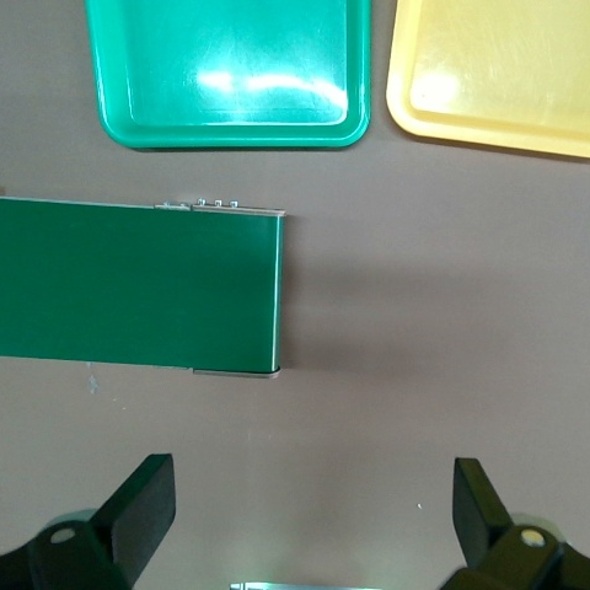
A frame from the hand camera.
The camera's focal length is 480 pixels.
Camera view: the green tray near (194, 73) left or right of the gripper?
Left.

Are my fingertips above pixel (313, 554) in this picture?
Yes.

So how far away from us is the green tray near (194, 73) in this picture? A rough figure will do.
0.45 m.

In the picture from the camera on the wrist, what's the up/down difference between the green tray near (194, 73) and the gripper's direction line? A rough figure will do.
Up 0.24 m.

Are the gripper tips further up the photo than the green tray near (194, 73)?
No.

